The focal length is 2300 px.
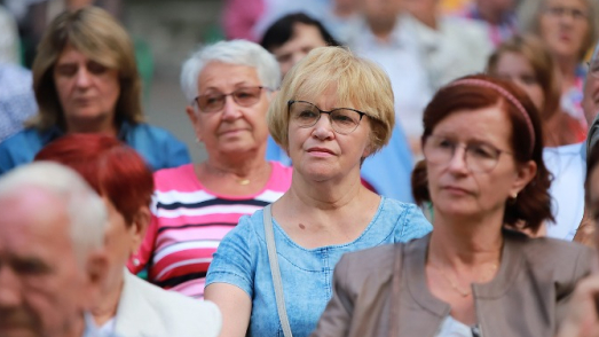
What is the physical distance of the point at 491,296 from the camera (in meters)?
6.41

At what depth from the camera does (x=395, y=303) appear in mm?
6442

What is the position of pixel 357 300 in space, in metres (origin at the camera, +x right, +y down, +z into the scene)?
(0.16, 0.37, 6.45)

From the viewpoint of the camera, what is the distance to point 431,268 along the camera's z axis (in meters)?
6.65

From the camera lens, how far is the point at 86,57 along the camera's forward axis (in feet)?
36.5

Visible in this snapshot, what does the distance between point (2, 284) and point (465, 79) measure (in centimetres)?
190

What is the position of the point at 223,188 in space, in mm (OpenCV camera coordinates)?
(-318, 84, 9667)

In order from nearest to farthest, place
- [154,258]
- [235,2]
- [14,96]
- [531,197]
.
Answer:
[531,197]
[154,258]
[14,96]
[235,2]

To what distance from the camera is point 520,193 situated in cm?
689

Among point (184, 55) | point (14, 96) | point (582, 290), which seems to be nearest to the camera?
point (582, 290)

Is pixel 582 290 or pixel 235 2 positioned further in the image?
pixel 235 2

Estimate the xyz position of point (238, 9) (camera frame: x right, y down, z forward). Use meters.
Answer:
(-0.56, -1.46, 21.11)

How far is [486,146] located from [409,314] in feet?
1.70

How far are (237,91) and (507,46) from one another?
9.62 ft

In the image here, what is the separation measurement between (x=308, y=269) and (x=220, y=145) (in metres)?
1.95

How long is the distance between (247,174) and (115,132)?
1.71m

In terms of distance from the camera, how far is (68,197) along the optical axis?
17.8 ft

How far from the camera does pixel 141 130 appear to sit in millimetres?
11469

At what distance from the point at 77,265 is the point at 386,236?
9.33ft

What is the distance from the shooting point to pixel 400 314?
6414 mm

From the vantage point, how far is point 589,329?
553 centimetres

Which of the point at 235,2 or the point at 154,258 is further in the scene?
the point at 235,2

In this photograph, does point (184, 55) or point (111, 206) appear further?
point (184, 55)
